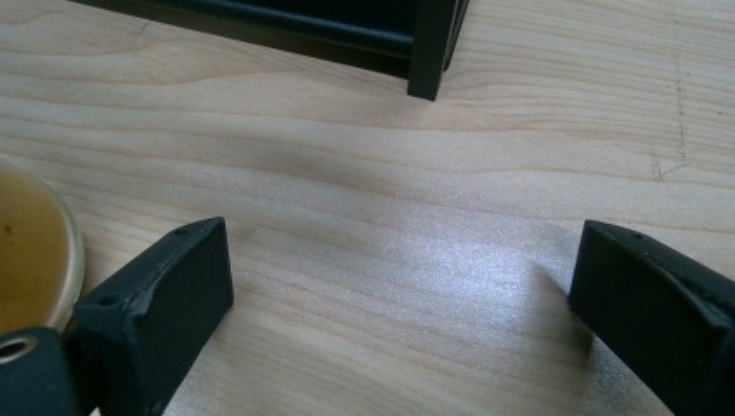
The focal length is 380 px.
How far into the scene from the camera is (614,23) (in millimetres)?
183

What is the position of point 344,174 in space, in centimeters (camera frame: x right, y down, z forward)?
(-1.0, -1.4, 16.0)

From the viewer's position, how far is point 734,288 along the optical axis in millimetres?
67

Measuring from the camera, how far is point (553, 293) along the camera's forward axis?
5.35 inches

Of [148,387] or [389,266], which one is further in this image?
[389,266]

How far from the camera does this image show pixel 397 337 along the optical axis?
0.439 feet

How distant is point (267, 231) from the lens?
5.99 inches

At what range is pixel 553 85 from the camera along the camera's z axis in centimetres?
17.1

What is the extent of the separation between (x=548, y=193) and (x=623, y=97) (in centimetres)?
6.1

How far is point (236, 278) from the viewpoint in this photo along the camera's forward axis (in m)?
0.146

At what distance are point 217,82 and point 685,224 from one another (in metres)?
0.210

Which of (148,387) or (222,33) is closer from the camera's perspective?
(148,387)

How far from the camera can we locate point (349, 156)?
163 mm

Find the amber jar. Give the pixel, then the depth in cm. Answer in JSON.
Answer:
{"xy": [30, 252], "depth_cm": 13.0}

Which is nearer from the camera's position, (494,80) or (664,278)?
(664,278)

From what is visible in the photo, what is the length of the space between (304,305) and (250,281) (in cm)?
2.3

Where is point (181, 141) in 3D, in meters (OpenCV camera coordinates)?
(-0.085, -0.030, 0.171)

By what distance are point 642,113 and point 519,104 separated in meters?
0.052
